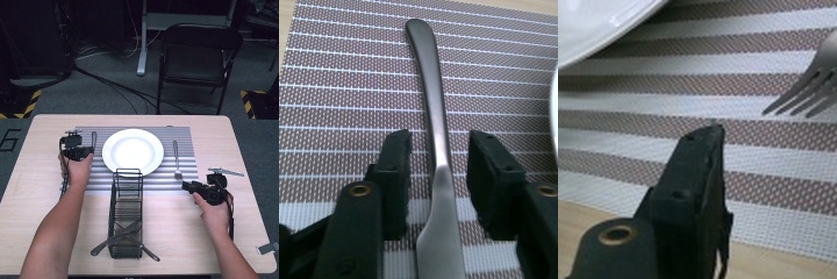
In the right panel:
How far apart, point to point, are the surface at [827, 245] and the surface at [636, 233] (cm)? 8.3 cm
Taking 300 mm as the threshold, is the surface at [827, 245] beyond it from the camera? No
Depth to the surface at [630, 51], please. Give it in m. 0.248 m
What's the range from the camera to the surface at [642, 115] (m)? 0.216 m
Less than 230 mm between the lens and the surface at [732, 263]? Yes
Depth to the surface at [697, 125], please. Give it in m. 0.193 m
